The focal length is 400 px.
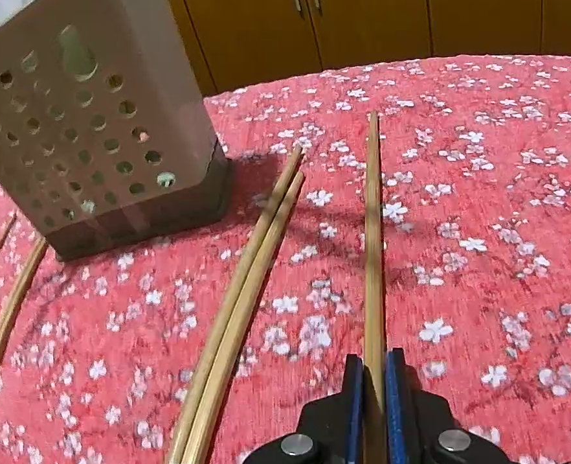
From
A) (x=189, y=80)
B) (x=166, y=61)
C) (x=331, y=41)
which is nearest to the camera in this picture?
(x=166, y=61)

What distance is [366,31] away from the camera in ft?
3.827

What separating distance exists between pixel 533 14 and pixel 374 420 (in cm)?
145.2

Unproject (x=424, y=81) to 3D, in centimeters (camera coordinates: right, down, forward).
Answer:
(9.4, -11.0, 26.1)

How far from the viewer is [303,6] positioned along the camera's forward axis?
44.35 inches

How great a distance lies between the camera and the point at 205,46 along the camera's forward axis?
1.228 metres

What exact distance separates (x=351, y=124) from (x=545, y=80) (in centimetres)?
15.2

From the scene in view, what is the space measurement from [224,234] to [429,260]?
0.099 metres

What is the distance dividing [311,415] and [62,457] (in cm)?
12.7

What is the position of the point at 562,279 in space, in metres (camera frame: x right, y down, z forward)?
(0.102, 0.017, 0.122)

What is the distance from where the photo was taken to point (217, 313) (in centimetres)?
15.8

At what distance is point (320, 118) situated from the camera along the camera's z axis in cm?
25.3

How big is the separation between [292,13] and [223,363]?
4.097ft

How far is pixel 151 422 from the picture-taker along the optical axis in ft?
0.438

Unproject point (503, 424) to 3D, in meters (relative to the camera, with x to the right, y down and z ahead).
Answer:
(0.062, 0.057, 0.095)

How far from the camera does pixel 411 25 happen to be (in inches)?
44.74

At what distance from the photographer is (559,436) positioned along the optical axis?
0.085 m

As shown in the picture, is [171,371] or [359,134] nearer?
[171,371]

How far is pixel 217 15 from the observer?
1152 mm

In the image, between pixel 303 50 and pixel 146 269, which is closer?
pixel 146 269

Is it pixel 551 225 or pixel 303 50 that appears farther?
pixel 303 50

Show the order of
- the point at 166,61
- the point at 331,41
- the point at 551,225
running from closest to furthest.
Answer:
the point at 551,225 → the point at 166,61 → the point at 331,41

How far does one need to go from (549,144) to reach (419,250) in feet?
0.355
